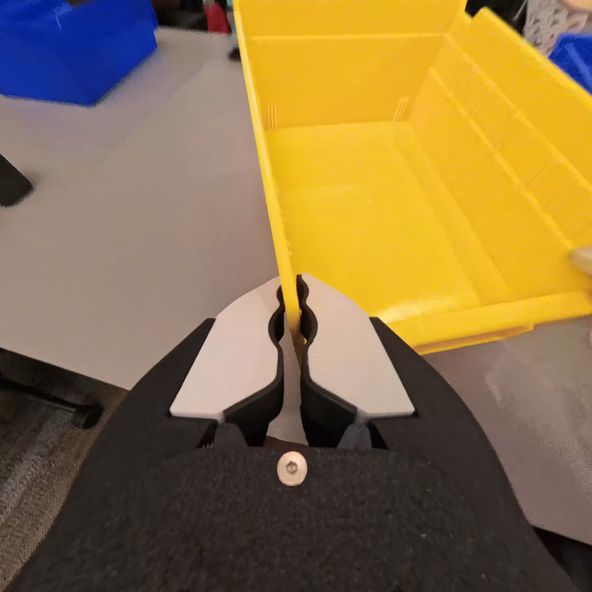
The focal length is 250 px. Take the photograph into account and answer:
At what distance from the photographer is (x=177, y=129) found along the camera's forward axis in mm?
369

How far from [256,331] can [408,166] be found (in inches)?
10.84

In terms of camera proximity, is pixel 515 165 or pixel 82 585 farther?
pixel 515 165

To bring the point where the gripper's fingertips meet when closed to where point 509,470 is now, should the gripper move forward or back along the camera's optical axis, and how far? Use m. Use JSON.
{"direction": "forward", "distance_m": 0.032}

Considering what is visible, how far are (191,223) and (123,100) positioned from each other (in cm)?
37.2

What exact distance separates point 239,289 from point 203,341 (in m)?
0.162

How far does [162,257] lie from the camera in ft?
0.857

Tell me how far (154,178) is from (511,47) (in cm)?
37.1

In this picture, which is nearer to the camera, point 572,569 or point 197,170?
point 572,569

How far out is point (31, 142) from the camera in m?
0.389

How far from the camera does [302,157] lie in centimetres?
26.5

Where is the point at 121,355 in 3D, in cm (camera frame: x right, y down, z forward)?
(-14.9, 5.1, 21.3)

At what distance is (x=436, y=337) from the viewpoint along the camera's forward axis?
5.40 inches

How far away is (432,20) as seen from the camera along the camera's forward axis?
22.7 cm

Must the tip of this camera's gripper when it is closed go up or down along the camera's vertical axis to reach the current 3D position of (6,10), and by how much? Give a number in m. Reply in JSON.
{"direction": "up", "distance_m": 0.507}

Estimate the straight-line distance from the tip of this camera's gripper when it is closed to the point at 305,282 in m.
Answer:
0.028

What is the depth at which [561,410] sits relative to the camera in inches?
7.63

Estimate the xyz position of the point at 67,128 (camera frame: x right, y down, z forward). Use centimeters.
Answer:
(-37.5, -27.4, 40.7)

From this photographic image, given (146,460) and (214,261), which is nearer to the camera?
(146,460)

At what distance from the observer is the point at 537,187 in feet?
0.599

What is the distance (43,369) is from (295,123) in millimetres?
1167

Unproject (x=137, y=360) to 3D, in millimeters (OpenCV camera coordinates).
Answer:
(-134, 55, 211)

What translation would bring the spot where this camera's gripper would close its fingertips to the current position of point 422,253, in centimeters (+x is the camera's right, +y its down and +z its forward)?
(11.7, -2.9, 8.4)

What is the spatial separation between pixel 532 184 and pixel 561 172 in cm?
1.7

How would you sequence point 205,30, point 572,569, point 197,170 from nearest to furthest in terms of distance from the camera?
point 572,569
point 197,170
point 205,30

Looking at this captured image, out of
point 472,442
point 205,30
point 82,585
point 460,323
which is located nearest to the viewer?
point 82,585

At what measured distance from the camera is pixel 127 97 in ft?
1.487
